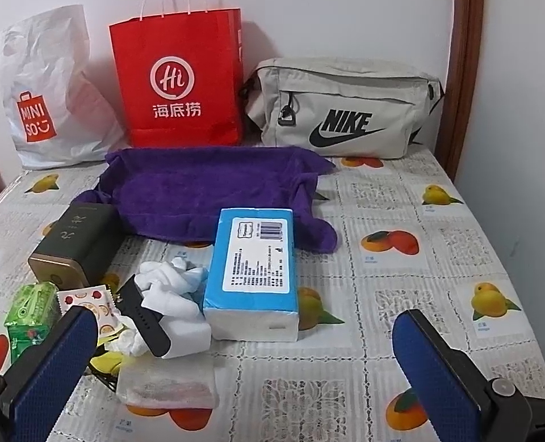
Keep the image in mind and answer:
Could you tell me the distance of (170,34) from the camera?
53.7 centimetres

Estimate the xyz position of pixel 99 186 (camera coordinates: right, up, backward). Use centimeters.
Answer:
(-28.3, 5.5, -52.2)

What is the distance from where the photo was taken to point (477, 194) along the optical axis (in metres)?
0.70

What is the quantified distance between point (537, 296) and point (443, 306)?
28.2 centimetres

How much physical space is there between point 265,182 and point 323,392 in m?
0.36

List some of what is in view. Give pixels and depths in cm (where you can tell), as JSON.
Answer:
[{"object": "tin box", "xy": [74, 243], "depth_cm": 36.9}, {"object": "tissue pack", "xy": [254, 273], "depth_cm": 34.6}, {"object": "clear plastic pouch", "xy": [167, 383]}, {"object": "white socks", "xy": [174, 300], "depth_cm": 30.2}, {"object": "purple towel", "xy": [204, 190], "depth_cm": 56.0}]

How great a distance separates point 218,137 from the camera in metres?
0.66

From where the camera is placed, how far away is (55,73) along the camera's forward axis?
0.50m

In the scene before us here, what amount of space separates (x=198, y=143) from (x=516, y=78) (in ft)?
2.12

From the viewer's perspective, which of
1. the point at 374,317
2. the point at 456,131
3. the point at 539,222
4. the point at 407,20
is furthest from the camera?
the point at 456,131

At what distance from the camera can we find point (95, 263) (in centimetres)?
38.8

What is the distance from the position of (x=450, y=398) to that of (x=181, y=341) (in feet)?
0.90

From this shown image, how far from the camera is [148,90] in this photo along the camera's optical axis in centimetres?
60.2

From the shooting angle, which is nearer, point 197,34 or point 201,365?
point 201,365

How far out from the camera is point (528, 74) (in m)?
0.46

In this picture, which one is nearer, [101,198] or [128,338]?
[128,338]

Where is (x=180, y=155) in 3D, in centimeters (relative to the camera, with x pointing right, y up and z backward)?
(-16.7, 11.9, -61.3)

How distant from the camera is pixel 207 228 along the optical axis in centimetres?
45.2
